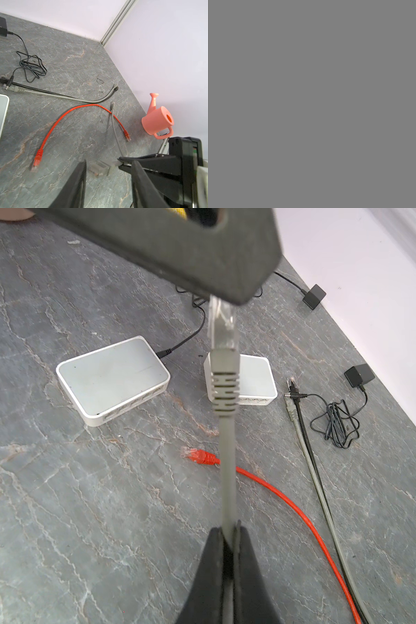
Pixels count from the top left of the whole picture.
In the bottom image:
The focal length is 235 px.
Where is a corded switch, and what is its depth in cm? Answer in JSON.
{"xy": [112, 376], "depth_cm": 26.1}
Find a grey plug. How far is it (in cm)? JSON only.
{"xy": [222, 326], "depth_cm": 7.8}
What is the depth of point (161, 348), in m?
0.331
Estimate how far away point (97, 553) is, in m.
0.209
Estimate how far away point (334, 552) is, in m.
0.303
